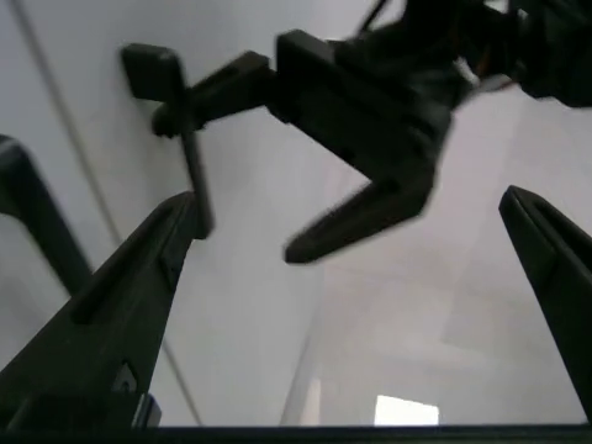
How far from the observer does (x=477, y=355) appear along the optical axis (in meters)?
0.770

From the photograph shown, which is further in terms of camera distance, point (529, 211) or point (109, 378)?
point (529, 211)

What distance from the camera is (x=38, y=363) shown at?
0.240 feet

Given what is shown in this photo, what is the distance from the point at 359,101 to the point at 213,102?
0.069 metres

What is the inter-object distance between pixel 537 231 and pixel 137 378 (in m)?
0.103

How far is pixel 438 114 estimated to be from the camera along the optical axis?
180 millimetres

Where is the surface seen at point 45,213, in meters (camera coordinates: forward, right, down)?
(0.125, -0.074, -0.002)

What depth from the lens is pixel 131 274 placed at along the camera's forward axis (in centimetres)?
9.5

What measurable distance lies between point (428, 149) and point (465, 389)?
2.263 ft

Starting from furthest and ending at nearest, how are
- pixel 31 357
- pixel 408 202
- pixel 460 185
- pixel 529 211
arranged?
pixel 460 185 > pixel 408 202 > pixel 529 211 > pixel 31 357

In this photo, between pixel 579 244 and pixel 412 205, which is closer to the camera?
pixel 579 244

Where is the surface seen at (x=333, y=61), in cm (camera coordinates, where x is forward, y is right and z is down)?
(19.1, 1.8, -7.6)

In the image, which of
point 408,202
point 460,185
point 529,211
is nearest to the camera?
point 529,211

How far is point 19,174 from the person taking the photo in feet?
0.377

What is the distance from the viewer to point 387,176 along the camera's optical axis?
18.8 cm

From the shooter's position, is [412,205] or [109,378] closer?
[109,378]

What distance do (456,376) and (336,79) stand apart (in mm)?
712

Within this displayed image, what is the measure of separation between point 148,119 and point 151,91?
30mm

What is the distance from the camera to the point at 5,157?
4.43 inches

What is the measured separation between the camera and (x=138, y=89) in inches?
6.96

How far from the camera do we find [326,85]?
197 millimetres

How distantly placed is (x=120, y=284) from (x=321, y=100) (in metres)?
0.144

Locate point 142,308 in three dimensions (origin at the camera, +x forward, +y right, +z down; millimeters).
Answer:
(90, -33, 19)
